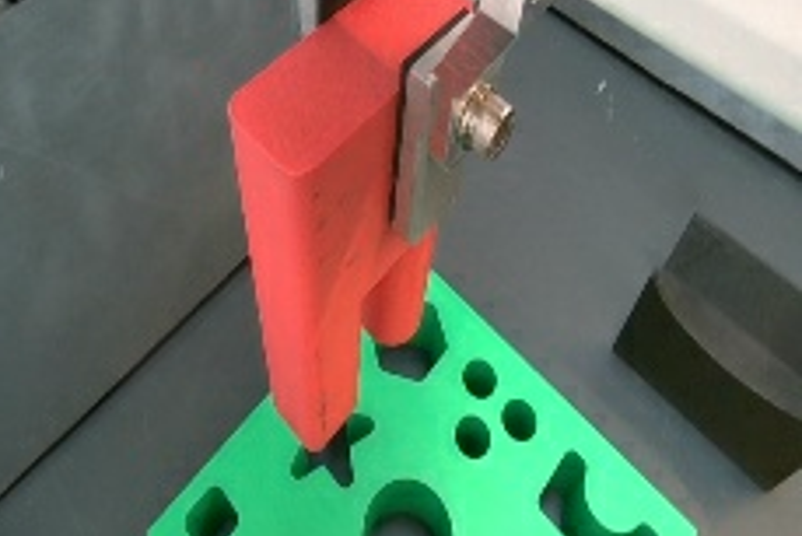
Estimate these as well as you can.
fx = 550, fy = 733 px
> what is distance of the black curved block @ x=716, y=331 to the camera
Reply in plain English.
As far as I can tell, the black curved block @ x=716, y=331 is 15.0in from the camera.
